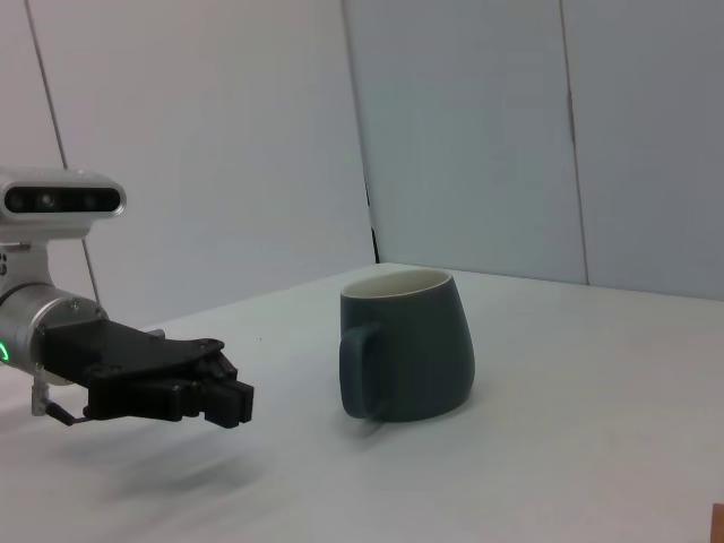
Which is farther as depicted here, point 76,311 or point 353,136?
point 353,136

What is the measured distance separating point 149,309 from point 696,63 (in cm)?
65.3

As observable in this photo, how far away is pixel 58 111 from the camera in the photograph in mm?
775

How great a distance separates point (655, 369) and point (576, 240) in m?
0.267

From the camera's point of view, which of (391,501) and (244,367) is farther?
(244,367)

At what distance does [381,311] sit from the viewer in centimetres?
45.5

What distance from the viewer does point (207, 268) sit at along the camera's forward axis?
896mm

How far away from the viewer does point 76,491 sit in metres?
0.432

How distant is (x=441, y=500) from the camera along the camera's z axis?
35.6 centimetres

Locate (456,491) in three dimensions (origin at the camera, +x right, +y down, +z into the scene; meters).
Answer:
(0.046, 0.115, 0.363)

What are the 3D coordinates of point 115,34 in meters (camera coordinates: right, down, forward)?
(-0.294, -0.277, 0.802)

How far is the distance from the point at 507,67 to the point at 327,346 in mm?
363

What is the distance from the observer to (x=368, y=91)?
3.176 ft

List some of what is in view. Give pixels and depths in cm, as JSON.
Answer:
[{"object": "cup", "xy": [406, 345], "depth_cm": 45.4}]

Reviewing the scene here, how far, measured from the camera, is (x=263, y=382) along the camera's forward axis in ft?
1.905

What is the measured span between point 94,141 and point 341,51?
1.207 ft

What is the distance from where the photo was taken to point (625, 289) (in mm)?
698
